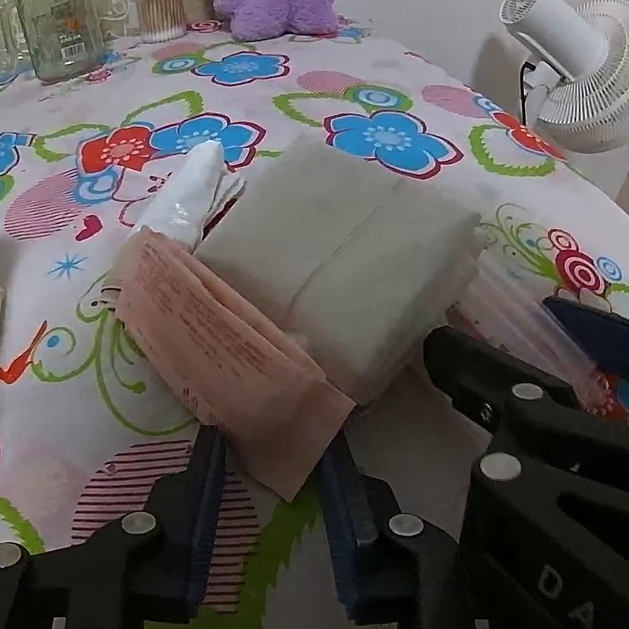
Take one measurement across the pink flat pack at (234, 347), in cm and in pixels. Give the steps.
True size ~ 3.5 cm
Edges: (179, 399), (266, 318)
Apparent size = sqrt((266 - 179)**2 + (399 - 318)**2) = 119 px
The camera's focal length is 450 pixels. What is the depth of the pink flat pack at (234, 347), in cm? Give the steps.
Depth = focal length * true size / apparent size = 450 * 3.5 / 119 = 13.2 cm
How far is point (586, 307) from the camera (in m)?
0.120
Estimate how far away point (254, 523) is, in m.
0.117
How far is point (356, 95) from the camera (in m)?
0.288
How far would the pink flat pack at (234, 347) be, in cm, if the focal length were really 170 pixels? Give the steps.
Depth = focal length * true size / apparent size = 170 * 3.5 / 119 = 5.0 cm
